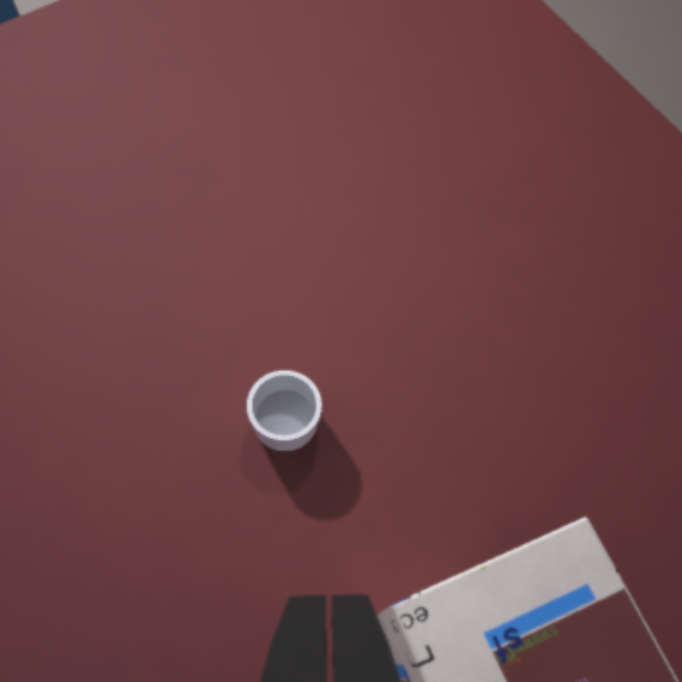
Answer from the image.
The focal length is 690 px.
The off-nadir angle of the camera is 26°.
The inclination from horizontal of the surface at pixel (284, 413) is 0°.
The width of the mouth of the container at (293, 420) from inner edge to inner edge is 3.1 centimetres.
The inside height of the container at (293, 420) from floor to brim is 1.8 centimetres.
